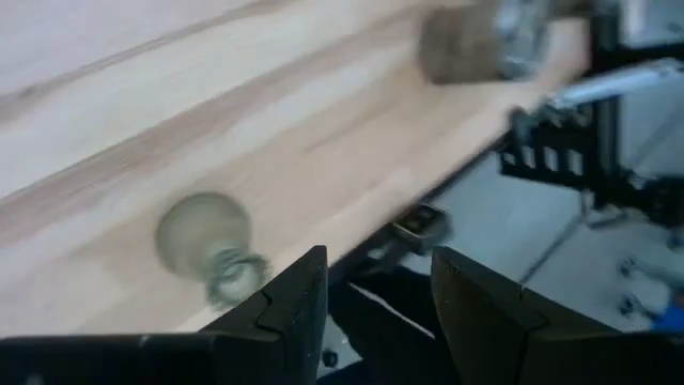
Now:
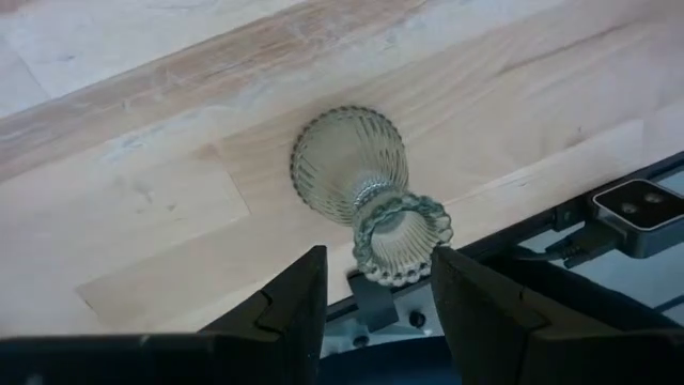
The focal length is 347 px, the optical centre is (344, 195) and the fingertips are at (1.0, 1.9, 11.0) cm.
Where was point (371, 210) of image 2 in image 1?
[216, 266]
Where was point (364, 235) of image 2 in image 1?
[213, 286]
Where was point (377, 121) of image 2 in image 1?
[223, 200]
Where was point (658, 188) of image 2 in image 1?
[430, 208]
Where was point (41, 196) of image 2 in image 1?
out of view
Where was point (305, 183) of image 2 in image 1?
[173, 257]
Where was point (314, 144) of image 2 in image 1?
[174, 227]
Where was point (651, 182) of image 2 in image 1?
[427, 204]
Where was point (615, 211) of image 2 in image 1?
[407, 228]
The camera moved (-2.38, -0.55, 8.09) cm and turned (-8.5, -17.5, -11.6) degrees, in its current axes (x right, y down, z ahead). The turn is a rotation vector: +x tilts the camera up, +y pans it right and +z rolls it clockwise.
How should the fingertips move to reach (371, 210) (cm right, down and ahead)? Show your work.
In image 1: (216, 266)
Lens distortion: small
Without the rotation = (216, 266) rotated by (8.5, 17.5, 11.6) degrees = (322, 196)
Shift in x = 322 - 371 = -49 px
Pixels from centre = 322 - 344 = -22 px
Depth = (focal length * move right - pixels from centre * move ahead) / shift = (347 * (-2.38) - (-22) * 8.09) / (-49) = (-825.86 - (-177.98)) / (-49) = -647.88 / (-49) = 13.2 cm
Right of the camera = (x - centre x) * depth / focal length = (371 - 344) * 13.2 / 347 = 1.0 cm
Down from the camera = (y - centre y) * depth / focal length = (210 - 195) * 13.2 / 347 = 0.6 cm
Offset = (right, down, depth) - fingertips = (1.0, 0.6, 13.2) - (1.0, 1.9, 11.0) = (0.0, -1.3, 2.2) cm
Would the fingertips close on that exact spot? no
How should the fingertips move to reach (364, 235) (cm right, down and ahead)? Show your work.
In image 1: (213, 286)
Lens distortion: small
Without the rotation = (213, 286) rotated by (8.5, 17.5, 11.6) degrees = (317, 213)
Shift in x = 317 - 364 = -47 px
Pixels from centre = 317 - 344 = -27 px
Depth = (focal length * move right - pixels from centre * move ahead) / shift = (347 * (-2.38) - (-27) * 8.09) / (-47) = (-825.86 - (-218.43)) / (-47) = -607.43 / (-47) = 12.9 cm
Right of the camera = (x - centre x) * depth / focal length = (364 - 344) * 12.9 / 347 = 0.7 cm
Down from the camera = (y - centre y) * depth / focal length = (235 - 195) * 12.9 / 347 = 1.5 cm
Offset = (right, down, depth) - fingertips = (0.7, 1.5, 12.9) - (1.0, 1.9, 11.0) = (-0.3, -0.4, 1.9) cm
Would the fingertips close on that exact spot? no
